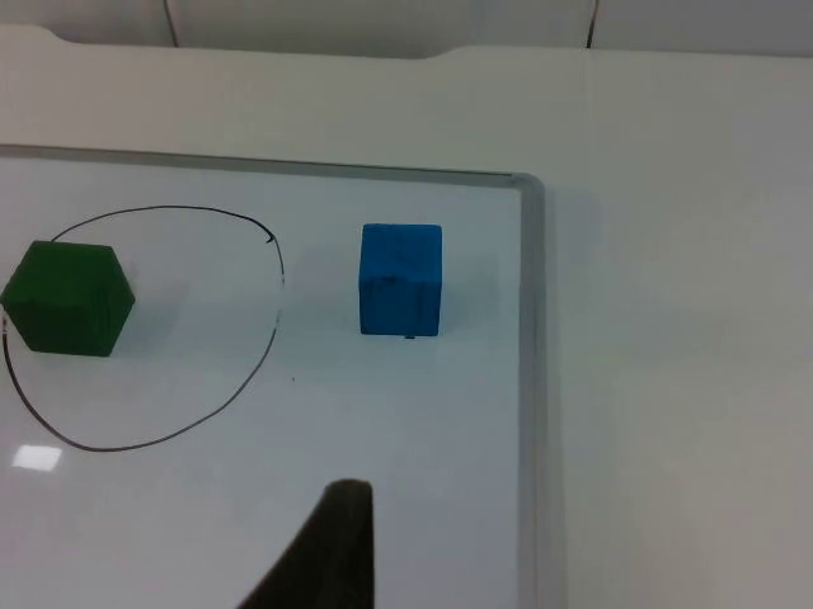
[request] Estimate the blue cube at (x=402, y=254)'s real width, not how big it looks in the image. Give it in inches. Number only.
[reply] 1.9
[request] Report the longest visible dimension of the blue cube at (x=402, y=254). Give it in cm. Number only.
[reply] 6.8
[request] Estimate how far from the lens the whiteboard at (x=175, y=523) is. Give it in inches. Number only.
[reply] 16.2
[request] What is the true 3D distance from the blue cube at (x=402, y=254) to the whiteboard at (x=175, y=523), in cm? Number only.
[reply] 19.7
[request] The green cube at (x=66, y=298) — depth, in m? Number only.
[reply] 0.446
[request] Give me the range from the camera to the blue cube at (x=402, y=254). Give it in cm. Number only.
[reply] 46.6
